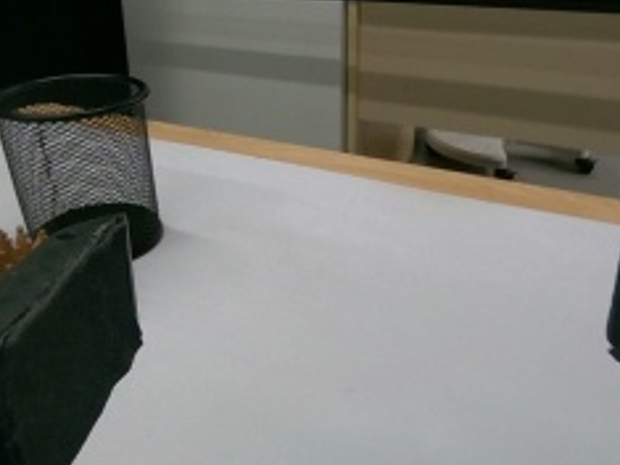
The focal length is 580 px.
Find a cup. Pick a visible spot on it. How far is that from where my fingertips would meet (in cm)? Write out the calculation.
Where the fingertips would meet: pixel (366, 238), depth ~ 11.2 cm
Cup: pixel (72, 120), depth ~ 30.4 cm
Ahead = object depth - fingertip depth = 30.4 - 11.2 = 19.2 cm
Right of the fingertips ~ -14.1 cm
Down from the fingertips ~ -5.2 cm
Distance = sqrt(ahead**2 + right**2 + down**2) = sqrt(19.2**2 + (-14.1)**2 + (-5.2)**2) = 24.4 cm
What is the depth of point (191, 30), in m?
1.72
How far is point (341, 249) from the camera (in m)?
0.36
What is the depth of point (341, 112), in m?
1.59
